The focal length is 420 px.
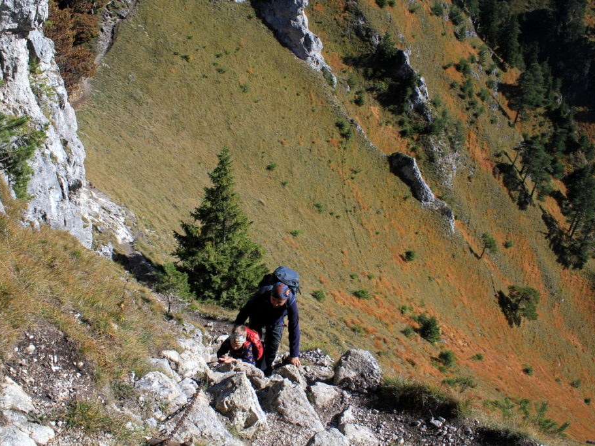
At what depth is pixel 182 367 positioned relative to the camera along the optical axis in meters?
6.83

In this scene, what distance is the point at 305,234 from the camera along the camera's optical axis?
43215mm

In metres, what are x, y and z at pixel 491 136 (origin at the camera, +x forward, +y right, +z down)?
(77.78, 35.88, -16.08)

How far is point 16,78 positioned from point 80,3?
35.3 meters

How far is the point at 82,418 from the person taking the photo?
423 cm

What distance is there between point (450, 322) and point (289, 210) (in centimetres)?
2325

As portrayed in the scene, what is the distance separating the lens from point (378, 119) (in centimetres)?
6334

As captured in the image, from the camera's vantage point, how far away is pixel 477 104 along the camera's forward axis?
258ft

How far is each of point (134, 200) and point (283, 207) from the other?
64.5ft

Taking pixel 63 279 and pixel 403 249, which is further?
pixel 403 249

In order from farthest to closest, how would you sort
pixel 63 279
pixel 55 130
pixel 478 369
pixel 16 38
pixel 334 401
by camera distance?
pixel 478 369
pixel 55 130
pixel 16 38
pixel 334 401
pixel 63 279

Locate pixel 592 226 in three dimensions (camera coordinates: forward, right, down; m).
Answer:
(76.59, 53.39, 0.59)

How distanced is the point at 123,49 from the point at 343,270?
32941mm

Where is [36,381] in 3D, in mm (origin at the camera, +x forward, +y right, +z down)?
(4368, -2772, 1681)

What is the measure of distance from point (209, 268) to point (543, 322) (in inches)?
2423

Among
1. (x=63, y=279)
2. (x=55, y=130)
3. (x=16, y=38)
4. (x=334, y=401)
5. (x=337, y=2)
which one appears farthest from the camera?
(x=337, y=2)

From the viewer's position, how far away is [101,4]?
4592cm

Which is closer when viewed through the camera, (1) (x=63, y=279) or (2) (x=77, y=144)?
(1) (x=63, y=279)

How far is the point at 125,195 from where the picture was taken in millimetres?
26070

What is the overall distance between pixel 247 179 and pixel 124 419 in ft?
130

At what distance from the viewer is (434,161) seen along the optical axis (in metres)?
64.8

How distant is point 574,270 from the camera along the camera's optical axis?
7374cm

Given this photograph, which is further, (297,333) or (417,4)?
(417,4)
